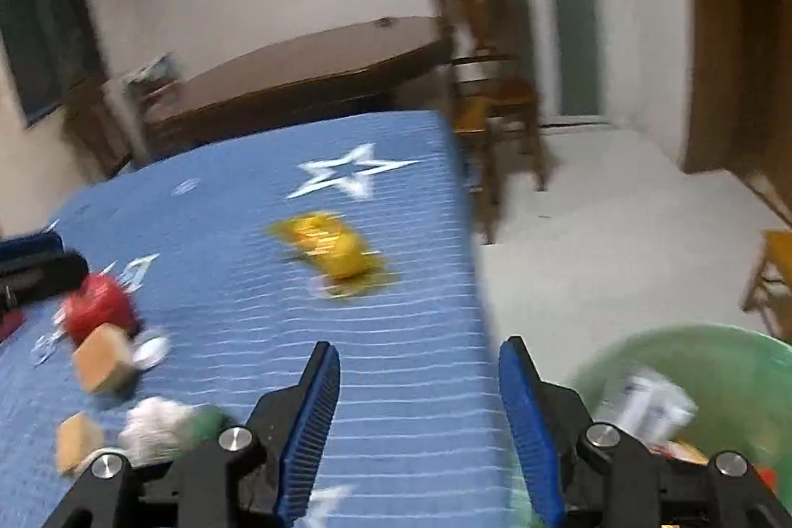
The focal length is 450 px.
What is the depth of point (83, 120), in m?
1.421
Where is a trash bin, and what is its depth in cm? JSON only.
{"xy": [765, 403], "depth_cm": 24.5}
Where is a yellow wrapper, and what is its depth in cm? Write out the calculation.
Pixel: (326, 240)
Endpoints: (316, 267), (355, 231)
Span in the image = √((355 - 316)² + (267 - 231)²) = 53 px
True span ≈ 4.5 cm
Distance from the camera = focal length · true span / span in the image = 450 · 4.5 / 53 = 38.2 cm
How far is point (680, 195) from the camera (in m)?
1.626
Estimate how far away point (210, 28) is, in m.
1.901
